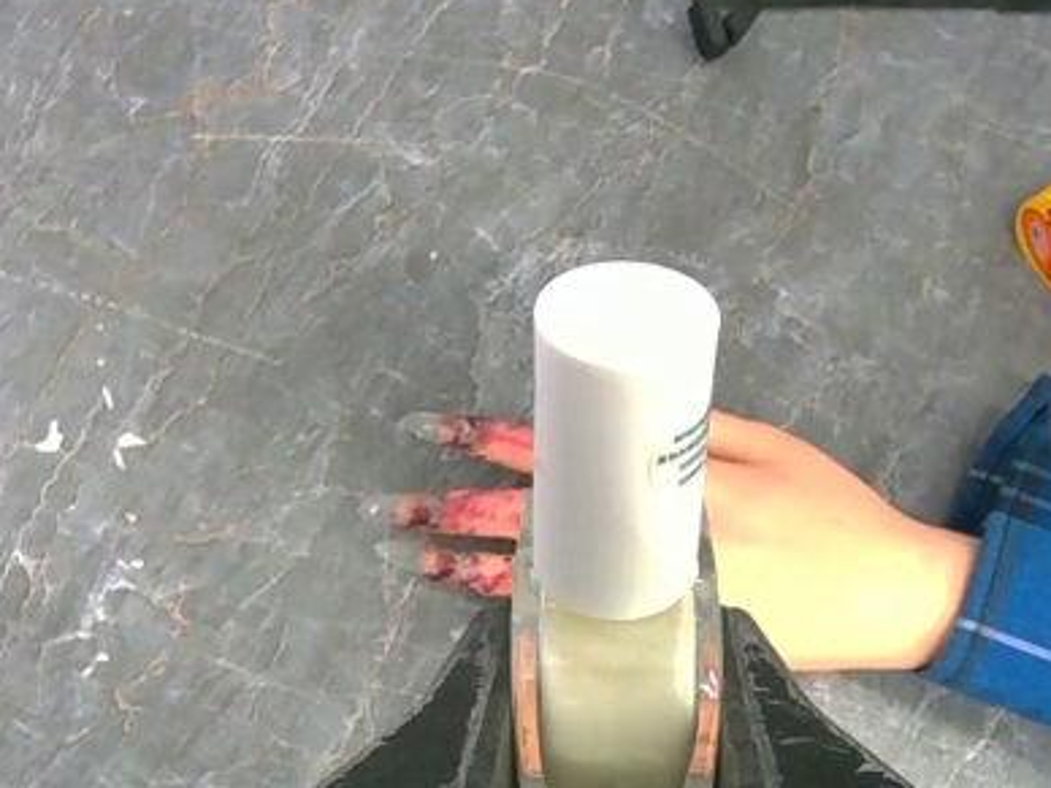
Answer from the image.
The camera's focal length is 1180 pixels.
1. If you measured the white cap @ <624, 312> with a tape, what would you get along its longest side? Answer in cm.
3.3
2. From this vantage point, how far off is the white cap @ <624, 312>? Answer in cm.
9.7
